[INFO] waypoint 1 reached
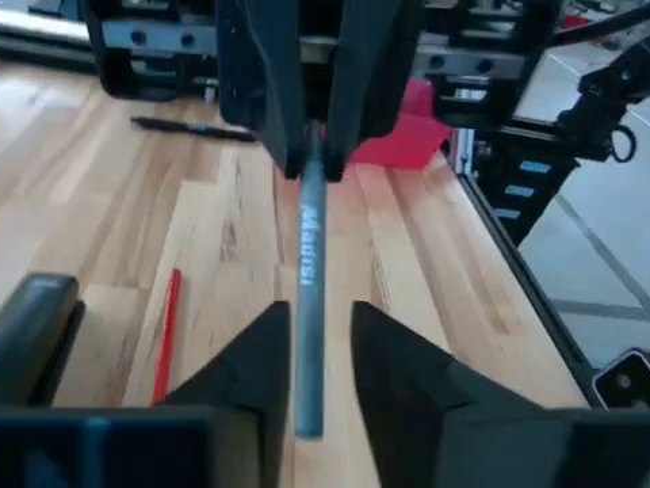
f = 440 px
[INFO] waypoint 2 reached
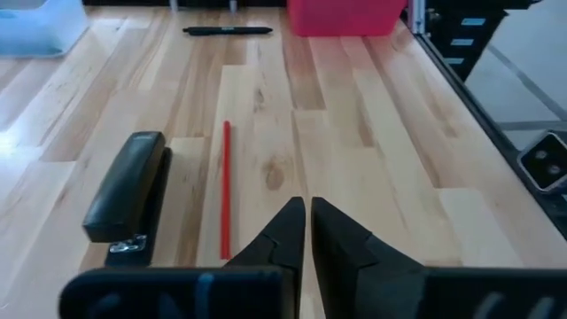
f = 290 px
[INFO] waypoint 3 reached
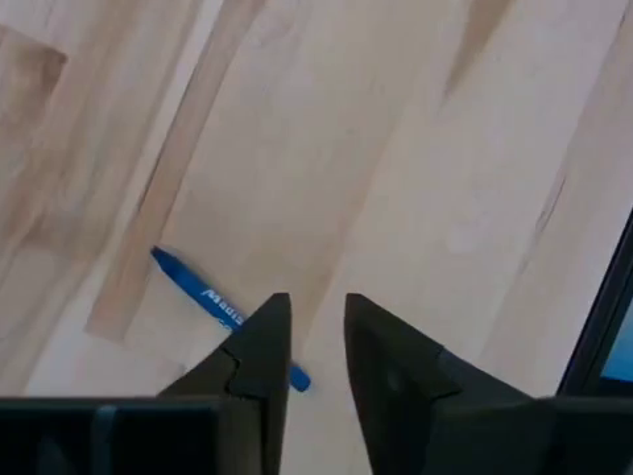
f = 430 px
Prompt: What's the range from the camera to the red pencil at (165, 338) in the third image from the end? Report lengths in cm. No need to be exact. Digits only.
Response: 28

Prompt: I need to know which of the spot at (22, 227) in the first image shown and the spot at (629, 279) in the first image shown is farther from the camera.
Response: spot at (629, 279) in the first image shown

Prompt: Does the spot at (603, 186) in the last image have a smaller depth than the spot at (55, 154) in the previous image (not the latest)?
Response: Yes.

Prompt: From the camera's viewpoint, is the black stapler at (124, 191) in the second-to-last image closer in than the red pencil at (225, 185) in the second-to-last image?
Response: Yes.

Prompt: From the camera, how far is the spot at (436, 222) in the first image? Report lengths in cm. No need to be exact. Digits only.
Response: 47

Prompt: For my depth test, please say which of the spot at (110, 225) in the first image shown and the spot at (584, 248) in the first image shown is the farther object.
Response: spot at (584, 248) in the first image shown

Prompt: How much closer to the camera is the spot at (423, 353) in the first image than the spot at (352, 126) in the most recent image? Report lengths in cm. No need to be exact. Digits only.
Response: 11

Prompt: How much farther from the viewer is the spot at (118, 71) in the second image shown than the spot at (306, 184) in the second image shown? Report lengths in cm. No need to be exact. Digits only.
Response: 11

